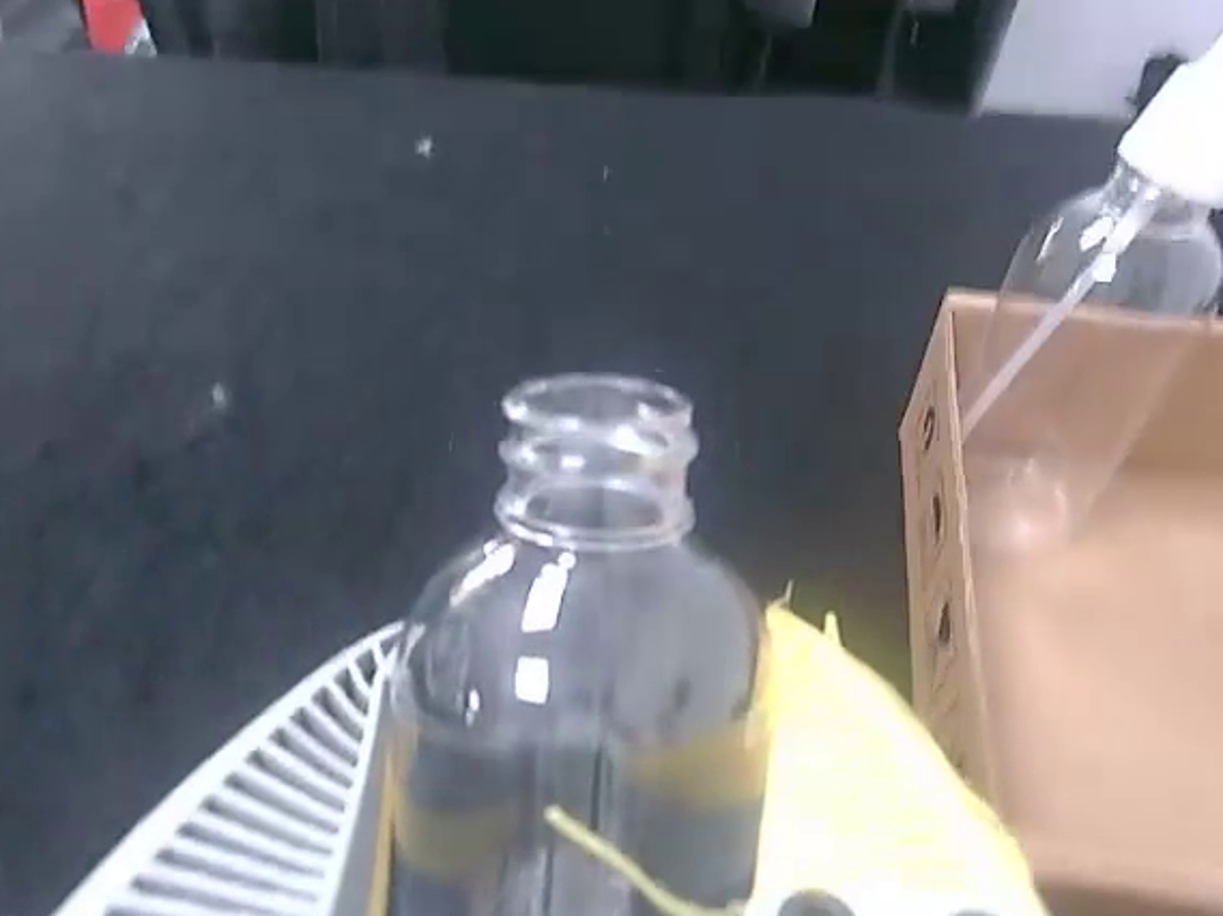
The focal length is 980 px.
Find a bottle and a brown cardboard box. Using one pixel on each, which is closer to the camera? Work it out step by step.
Bottle: pixel (1110, 282), depth ≈ 21.3 cm
Brown cardboard box: pixel (1095, 669), depth ≈ 25.3 cm
Comparison: 21.3 < 25.3
Answer: bottle
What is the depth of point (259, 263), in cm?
36.2
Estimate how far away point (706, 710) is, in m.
0.101
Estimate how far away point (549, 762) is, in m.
0.097
